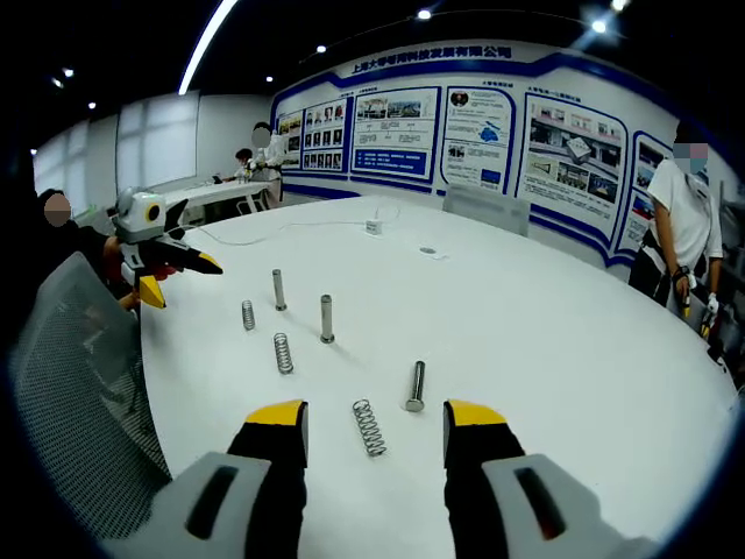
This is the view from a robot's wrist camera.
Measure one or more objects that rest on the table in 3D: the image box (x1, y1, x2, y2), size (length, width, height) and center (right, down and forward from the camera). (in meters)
1. metal pin: [405, 361, 425, 412]; [0.053, 0.015, 0.015]; [0.042, 0.103, 0.218] m

